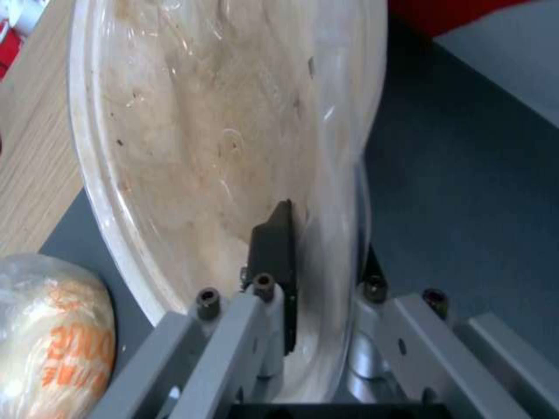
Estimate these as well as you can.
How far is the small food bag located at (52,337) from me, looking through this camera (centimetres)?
Roughly 16.4 centimetres.
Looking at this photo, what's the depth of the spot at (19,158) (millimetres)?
That's 303 millimetres.
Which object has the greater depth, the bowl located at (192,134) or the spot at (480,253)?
the bowl located at (192,134)
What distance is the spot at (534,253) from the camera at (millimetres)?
That's 107 millimetres.
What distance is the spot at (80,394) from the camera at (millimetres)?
Depth: 169 millimetres.
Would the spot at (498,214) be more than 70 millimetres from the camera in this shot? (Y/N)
Y
